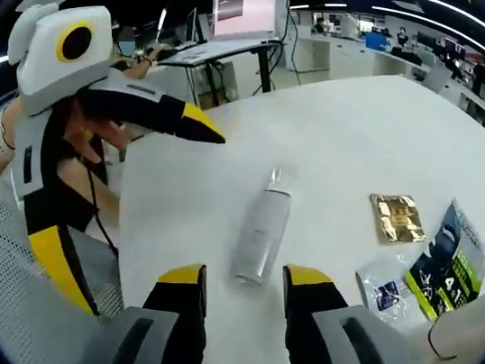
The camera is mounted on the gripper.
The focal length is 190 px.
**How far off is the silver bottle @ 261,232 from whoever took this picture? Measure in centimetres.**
About 15.1 centimetres.

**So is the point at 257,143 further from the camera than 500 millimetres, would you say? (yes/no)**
no

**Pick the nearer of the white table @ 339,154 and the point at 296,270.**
That's the point at 296,270.

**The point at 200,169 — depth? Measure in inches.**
Roughly 10.2 inches from the viewpoint.

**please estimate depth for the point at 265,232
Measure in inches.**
It's roughly 5.9 inches from the lens.

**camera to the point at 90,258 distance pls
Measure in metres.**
Roughly 0.147 metres from the viewpoint.

